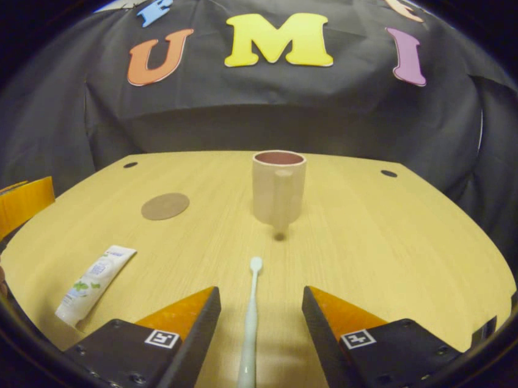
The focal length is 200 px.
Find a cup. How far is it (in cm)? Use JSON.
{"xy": [278, 186], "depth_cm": 23.0}
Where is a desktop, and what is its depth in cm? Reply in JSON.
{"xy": [388, 243], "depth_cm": 24.6}
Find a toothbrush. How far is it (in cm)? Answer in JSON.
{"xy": [250, 328], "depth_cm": 14.8}
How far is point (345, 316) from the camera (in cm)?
9.2
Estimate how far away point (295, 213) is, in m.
0.301
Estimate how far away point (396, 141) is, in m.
0.523
